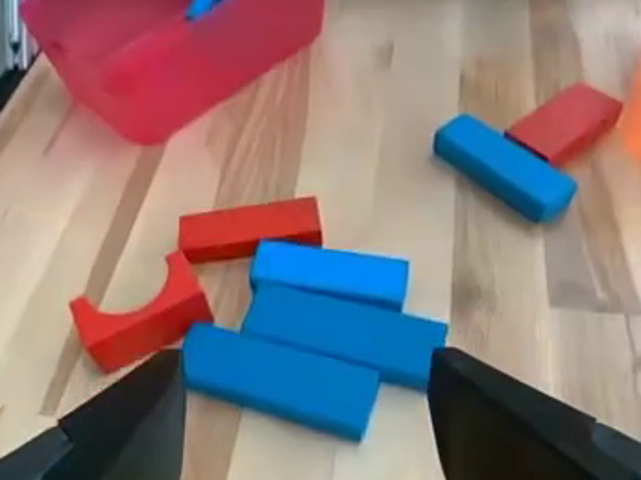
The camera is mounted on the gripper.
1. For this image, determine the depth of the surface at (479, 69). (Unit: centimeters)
40.3
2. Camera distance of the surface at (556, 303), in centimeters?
29.0
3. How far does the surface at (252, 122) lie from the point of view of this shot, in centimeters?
38.9
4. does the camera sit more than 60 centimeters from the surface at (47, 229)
nope
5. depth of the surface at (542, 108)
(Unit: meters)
0.355
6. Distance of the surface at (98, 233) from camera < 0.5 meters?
yep
